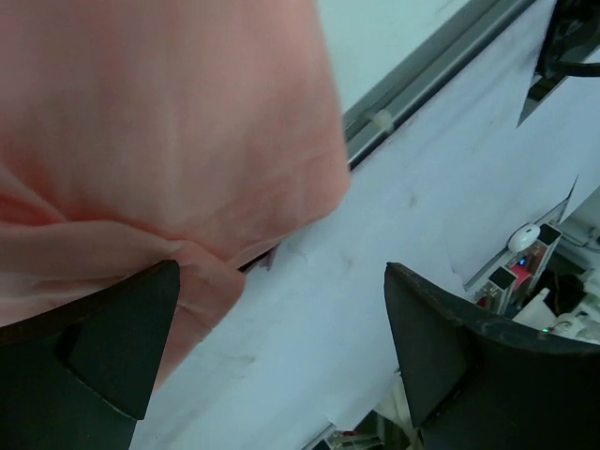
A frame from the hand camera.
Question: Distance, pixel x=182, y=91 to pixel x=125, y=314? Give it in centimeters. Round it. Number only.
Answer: 7

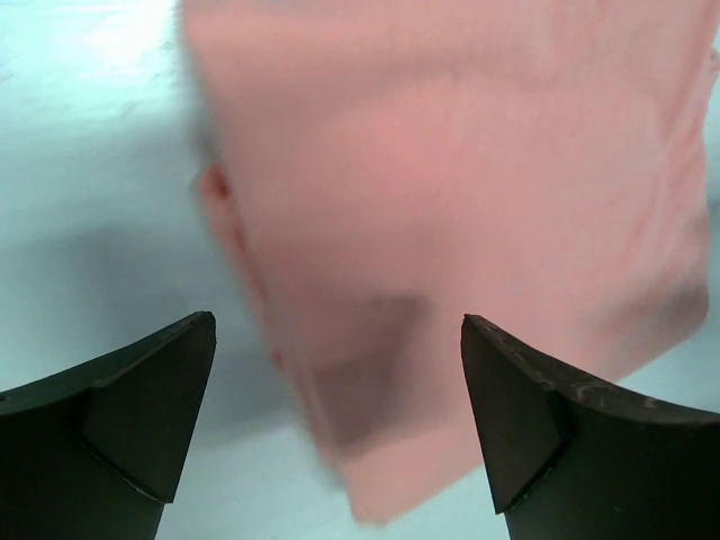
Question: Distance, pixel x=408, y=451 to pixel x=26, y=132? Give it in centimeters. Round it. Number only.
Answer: 19

